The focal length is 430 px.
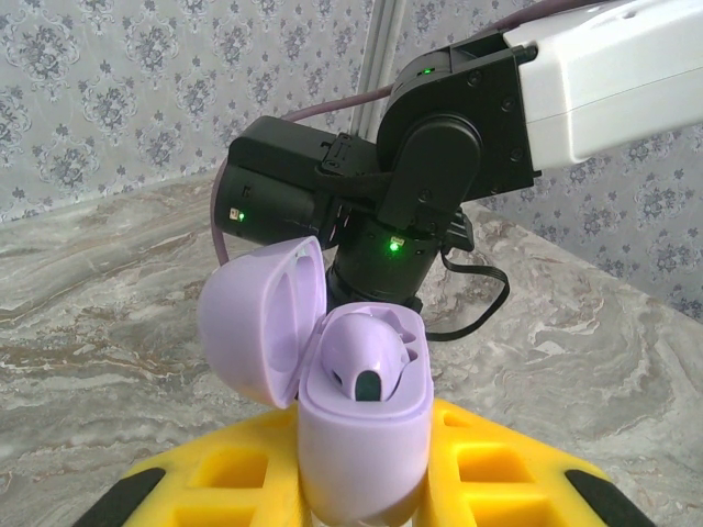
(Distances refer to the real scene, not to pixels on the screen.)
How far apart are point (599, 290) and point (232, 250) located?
48.7 centimetres

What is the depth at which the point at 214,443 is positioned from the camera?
6.9 cm

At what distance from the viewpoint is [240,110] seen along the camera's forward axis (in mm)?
659

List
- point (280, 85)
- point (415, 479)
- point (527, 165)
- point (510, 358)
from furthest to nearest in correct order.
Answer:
point (280, 85) → point (510, 358) → point (527, 165) → point (415, 479)

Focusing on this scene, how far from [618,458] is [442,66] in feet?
1.243

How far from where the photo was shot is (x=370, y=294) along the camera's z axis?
254mm

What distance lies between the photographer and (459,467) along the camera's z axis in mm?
68

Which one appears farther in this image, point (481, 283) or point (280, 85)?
point (280, 85)

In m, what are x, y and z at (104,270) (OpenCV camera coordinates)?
(-0.258, 0.007, 0.438)

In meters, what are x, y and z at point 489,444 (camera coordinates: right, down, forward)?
(0.021, 0.029, 0.068)

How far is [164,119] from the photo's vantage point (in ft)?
1.879

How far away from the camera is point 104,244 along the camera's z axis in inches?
18.48

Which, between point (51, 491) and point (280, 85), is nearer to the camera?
point (51, 491)

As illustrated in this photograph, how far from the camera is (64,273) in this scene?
1.395 feet

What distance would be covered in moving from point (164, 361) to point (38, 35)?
353mm

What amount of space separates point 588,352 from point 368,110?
61.4 cm

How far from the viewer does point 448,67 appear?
18.4cm

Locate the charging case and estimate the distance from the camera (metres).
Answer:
(361,438), 0.057 metres
